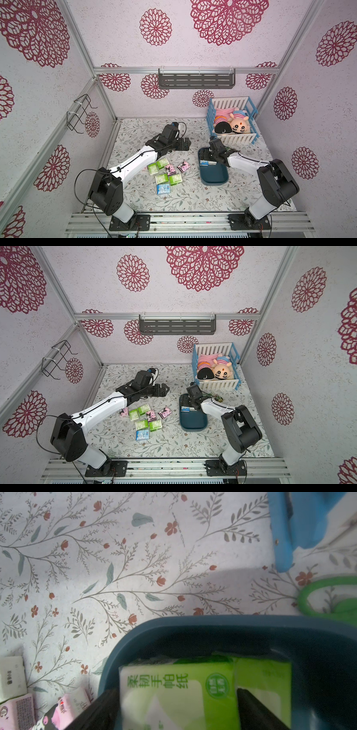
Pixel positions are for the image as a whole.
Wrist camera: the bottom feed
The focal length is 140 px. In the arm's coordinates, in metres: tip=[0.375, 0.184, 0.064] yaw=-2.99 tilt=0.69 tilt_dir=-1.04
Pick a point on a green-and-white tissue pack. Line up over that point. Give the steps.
Green-and-white tissue pack: pixel (166, 713)
Spot straight below the gripper: (176, 698)
Gap right in the picture ≈ -0.003 m
Gap up in the picture ≈ -0.005 m
Picture right, in the arm's axes = (cos(yaw), sin(yaw)) = (cos(-2.99), sin(-2.99)) = (-0.989, -0.151)
Picture up, in the arm's axes = (-sin(yaw), cos(yaw)) = (0.151, -0.989)
Move = gap right * picture right + gap up * picture up = -0.003 * (-0.989, -0.151) + (-0.005) * (0.151, -0.989) = (0.002, 0.005) m
Goal = tip + move = (0.375, 0.184) + (0.002, 0.005) = (0.377, 0.189) m
Distance to move = sqrt(0.002^2 + 0.005^2) = 0.005 m
Already lined up (within 0.02 m)? 0.005 < 0.02, so yes
